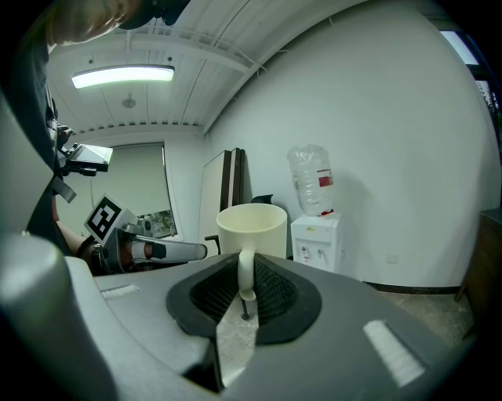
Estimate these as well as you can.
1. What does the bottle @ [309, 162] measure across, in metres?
about 0.242 metres
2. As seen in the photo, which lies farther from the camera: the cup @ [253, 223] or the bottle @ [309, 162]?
the bottle
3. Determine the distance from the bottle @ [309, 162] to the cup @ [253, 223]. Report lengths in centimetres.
about 65.4 centimetres
